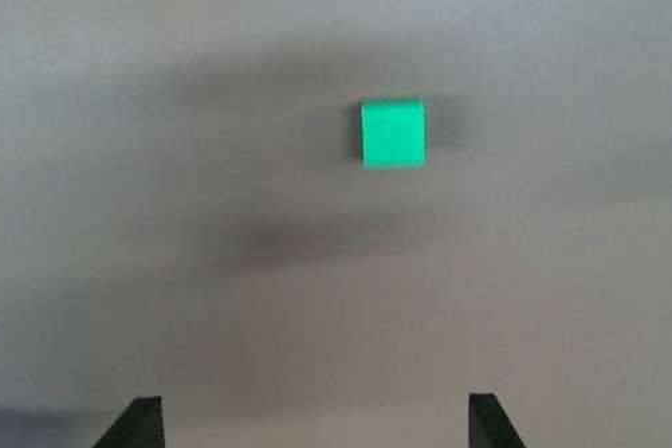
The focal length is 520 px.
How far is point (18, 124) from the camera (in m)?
0.346
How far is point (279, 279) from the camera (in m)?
0.376
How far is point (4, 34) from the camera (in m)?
0.325
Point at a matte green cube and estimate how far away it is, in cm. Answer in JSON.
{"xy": [393, 122], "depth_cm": 30.0}
